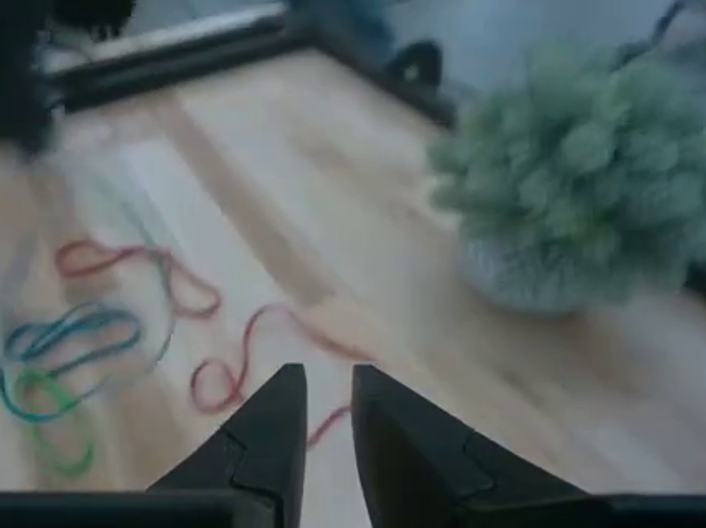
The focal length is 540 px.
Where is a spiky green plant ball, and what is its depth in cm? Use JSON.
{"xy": [592, 174], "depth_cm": 24.4}
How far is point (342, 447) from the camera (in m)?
0.277
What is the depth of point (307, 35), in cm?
64.4
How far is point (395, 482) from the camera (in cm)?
7.9
